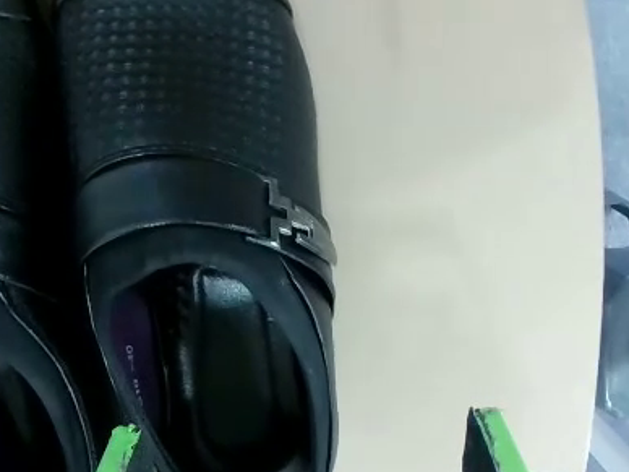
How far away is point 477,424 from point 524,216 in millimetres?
158

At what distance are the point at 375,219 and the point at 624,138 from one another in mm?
1165

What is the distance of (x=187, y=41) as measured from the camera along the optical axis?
180 mm

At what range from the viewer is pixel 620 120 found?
1.17 meters

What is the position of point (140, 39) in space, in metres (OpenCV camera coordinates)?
(-0.055, -0.063, 0.176)

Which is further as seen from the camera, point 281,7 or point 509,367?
point 509,367

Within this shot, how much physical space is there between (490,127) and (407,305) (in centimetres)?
8.8

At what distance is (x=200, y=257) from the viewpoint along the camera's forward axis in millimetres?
149

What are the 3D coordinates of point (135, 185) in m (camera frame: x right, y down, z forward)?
(-0.049, -0.014, 0.155)

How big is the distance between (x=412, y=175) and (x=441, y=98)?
0.04 metres

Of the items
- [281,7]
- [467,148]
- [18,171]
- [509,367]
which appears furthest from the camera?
[509,367]

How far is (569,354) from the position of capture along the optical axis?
0.28 metres

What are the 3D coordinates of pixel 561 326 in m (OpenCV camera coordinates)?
(0.125, 0.045, 0.277)

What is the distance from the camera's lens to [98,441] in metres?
0.18

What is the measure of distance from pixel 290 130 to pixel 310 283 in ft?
0.17

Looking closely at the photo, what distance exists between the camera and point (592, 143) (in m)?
0.26

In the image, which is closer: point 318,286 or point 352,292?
point 318,286

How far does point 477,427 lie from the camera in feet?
0.41

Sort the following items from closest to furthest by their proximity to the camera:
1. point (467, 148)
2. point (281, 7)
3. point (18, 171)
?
point (18, 171) < point (281, 7) < point (467, 148)

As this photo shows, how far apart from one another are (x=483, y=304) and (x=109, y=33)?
0.20m

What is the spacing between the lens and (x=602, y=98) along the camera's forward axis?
3.787ft

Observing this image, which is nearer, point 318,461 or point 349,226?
point 318,461

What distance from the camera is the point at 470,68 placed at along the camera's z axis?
24.3cm
